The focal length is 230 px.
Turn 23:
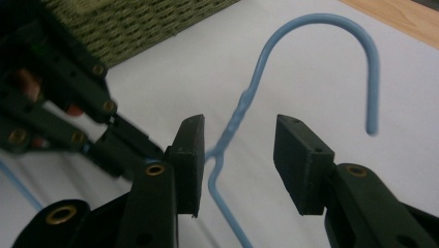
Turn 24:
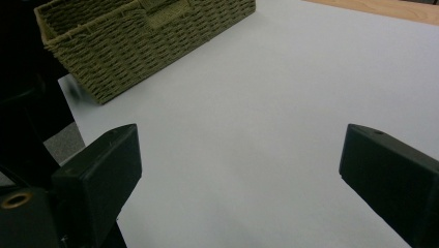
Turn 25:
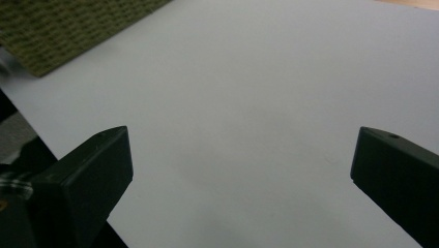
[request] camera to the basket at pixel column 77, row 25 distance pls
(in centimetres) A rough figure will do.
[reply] 37 centimetres
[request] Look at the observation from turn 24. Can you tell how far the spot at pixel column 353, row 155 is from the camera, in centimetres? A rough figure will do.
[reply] 9 centimetres
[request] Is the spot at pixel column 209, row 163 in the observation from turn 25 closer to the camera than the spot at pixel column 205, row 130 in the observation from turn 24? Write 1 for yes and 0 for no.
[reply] 1
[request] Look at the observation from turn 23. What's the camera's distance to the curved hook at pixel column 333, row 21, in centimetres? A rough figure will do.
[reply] 28 centimetres
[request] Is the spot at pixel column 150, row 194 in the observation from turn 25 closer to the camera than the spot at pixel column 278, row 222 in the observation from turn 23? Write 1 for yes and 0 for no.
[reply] 0
